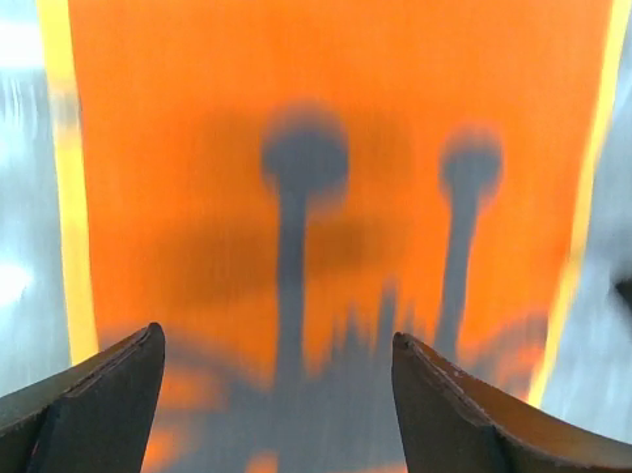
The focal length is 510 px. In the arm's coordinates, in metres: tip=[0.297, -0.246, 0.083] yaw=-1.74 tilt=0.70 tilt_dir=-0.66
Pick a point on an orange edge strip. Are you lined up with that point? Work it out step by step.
Orange edge strip: pixel (588, 173)
Where the gripper would land if lowered vertically: (222, 282)
Offset right in the picture ≈ 0.190 m
Offset up in the picture ≈ 0.042 m
Picture right, in the arm's axes = (cos(yaw), sin(yaw)) = (cos(-1.74), sin(-1.74)) = (-0.168, -0.986)
Picture up, in the arm's axes = (-sin(yaw), cos(yaw)) = (0.986, -0.168)
Move = offset right · picture right + offset up · picture up = 0.190 · (-0.168, -0.986) + 0.042 · (0.986, -0.168) = (0.009, -0.194) m
New position = tip + move = (0.297, -0.246) + (0.009, -0.194) = (0.306, -0.440) m
Distance to move = √(0.009² + (-0.194)²) = 0.194 m
Lined up (within 0.02 m)? 0.194 ≥ 0.02, so no
